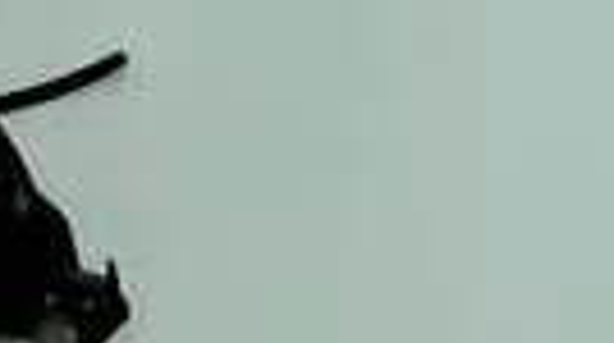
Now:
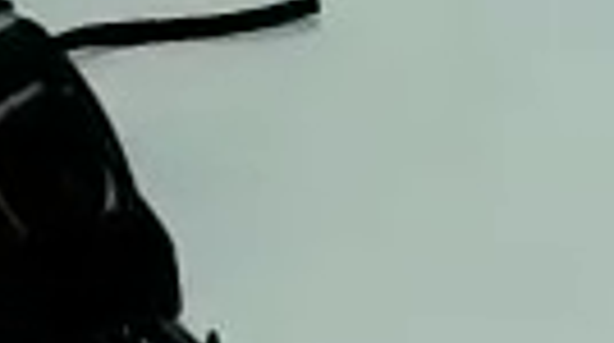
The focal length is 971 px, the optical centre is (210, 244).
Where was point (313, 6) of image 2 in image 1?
[122, 62]
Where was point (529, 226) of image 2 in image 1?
[313, 165]
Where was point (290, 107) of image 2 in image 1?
[123, 132]
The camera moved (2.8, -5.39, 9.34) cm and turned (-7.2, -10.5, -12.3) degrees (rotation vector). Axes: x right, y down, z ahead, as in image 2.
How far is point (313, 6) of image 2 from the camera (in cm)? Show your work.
Match in image 1: (122, 62)
Lens distortion: small
Without the rotation = (122, 62) rotated by (7.2, 10.5, 12.3) degrees = (355, -64)
Shift in y = -64 - 6 = -70 px
Pixels from centre = -64 - 244 = -308 px
Depth = (focal length · move down - pixels from centre · move ahead) / shift = (971 · (-5.39) - (-308) · 9.34) / (-70) = (-5233.69 - (-2876.72)) / (-70) = -2356.97 / (-70) = 33.7 cm
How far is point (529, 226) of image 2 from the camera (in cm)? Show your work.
Match in image 1: (313, 165)
Lens distortion: too large to triangulate
Estimated depth ≈ 25.7 cm
